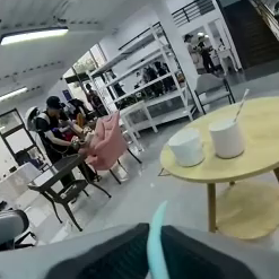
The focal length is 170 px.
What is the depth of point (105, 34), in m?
3.830
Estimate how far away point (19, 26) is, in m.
2.131
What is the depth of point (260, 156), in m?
0.398
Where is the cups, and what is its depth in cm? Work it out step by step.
Position in the image: (185, 147)
Edge pixels: (174, 154), (201, 141)
Size in pixels = sqrt((201 - 174)^2 + (154 - 141)^2) = 30 px
True size: about 8.6 cm
Depth = focal length * true size / size in pixels = 170 * 8.6 / 30 = 48.7 cm
